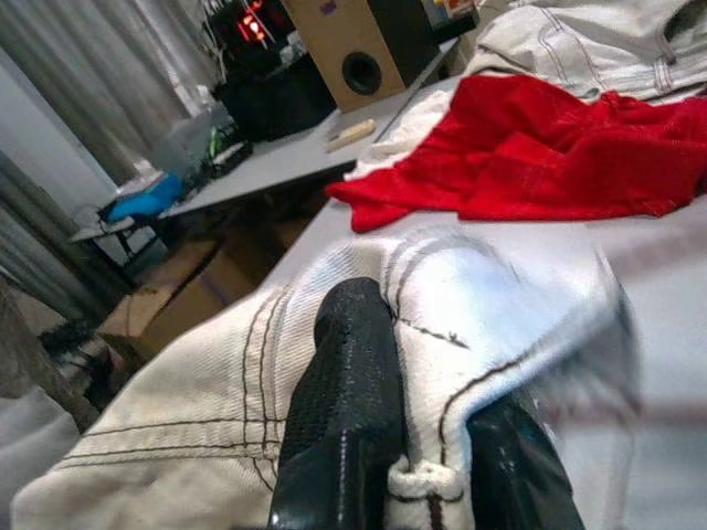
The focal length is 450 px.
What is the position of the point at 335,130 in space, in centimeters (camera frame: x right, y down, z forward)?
(-5.2, -33.0, 111.1)

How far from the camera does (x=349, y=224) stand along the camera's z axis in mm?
675

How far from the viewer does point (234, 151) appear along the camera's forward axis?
4.334ft

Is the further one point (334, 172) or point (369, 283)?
point (334, 172)

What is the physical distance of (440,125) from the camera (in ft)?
2.077

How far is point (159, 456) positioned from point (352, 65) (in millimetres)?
1115

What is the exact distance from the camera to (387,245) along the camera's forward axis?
100 mm

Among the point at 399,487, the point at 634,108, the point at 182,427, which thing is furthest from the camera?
the point at 634,108

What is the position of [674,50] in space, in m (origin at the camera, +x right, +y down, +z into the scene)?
(0.375, -0.253, 0.530)

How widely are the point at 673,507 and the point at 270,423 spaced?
23.7 centimetres

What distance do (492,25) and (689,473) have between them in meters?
0.651

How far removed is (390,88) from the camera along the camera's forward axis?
1097 mm

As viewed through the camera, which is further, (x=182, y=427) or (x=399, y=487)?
(x=182, y=427)

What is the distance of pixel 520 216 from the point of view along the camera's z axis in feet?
1.569

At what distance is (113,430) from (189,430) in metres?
0.038

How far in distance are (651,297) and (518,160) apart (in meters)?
0.219

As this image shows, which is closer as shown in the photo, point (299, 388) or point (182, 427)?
point (299, 388)

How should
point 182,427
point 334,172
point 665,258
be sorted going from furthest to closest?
point 334,172, point 665,258, point 182,427

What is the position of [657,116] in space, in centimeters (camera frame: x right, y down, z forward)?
(31.4, -15.5, 46.7)

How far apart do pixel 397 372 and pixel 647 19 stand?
2.184 ft

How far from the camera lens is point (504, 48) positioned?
63.9 cm

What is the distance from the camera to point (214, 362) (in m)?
0.121

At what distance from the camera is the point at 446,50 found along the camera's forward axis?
1.222 meters
